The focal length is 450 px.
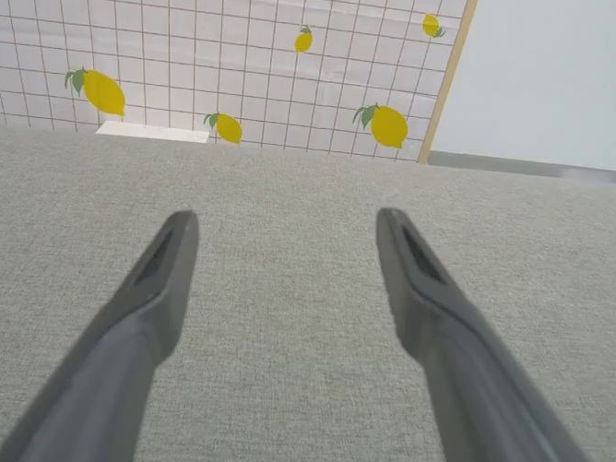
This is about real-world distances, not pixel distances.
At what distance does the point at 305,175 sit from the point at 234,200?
76mm

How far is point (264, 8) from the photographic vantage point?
771 millimetres

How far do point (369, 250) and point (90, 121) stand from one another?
757 millimetres

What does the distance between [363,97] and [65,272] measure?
2.400 feet

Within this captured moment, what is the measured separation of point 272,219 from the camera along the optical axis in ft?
1.072

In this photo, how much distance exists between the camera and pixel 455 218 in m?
0.368

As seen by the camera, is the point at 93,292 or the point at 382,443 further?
the point at 93,292

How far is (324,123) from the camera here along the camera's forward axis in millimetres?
907

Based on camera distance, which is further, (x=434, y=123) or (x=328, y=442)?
(x=434, y=123)

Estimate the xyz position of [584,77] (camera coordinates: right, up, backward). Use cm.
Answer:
(63.3, 35.3, -105.7)

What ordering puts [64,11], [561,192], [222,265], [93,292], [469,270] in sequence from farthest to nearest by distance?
[64,11], [561,192], [469,270], [222,265], [93,292]

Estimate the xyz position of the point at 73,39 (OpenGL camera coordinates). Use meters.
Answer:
(-0.433, 0.355, -0.779)

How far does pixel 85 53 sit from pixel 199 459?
830 mm

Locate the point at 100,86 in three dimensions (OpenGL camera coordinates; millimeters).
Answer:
(-405, 283, -836)

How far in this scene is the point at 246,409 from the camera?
0.683 ft

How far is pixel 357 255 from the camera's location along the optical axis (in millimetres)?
307

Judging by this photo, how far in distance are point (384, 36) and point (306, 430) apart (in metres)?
0.763

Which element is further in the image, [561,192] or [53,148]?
[561,192]

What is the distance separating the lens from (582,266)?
34.7 cm

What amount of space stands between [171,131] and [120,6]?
0.242 metres

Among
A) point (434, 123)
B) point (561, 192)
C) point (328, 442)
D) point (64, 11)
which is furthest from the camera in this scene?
point (434, 123)

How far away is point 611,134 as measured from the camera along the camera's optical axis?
1.151 metres

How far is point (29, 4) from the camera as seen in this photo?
2.416ft
